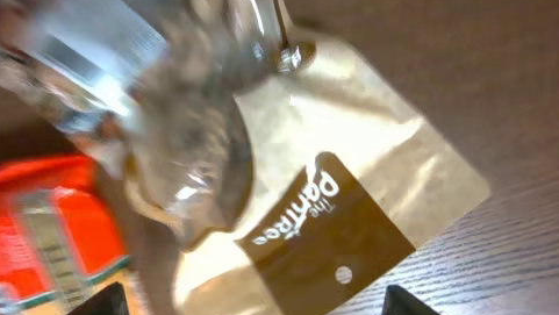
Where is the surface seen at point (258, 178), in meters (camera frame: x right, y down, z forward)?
(-0.012, 0.012, 0.213)

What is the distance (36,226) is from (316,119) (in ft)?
0.50

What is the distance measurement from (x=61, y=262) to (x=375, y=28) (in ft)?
0.66

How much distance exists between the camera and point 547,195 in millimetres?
233

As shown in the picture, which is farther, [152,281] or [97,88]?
[152,281]

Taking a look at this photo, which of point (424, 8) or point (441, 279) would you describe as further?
point (441, 279)

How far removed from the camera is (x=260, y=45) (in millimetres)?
200

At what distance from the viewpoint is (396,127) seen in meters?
0.22

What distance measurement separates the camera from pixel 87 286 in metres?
0.18

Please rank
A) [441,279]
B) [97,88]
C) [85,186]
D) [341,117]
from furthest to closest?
[441,279]
[341,117]
[85,186]
[97,88]

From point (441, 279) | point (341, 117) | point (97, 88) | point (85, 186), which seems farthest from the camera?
point (441, 279)

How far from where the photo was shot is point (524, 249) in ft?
0.78

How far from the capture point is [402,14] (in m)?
0.20

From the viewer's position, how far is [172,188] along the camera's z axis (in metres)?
0.21

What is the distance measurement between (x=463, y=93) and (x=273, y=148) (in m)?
0.11

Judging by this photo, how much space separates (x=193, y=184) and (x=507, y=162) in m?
0.18

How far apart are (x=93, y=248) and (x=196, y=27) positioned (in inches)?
4.96

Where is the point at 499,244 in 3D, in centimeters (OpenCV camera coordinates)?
(13.4, 5.3, 23.6)

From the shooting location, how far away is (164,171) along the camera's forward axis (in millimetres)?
207

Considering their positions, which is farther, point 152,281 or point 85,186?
point 152,281

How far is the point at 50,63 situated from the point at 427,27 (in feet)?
0.61

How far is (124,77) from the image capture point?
0.522ft

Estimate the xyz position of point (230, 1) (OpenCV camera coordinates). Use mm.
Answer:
(-25, -80, 194)
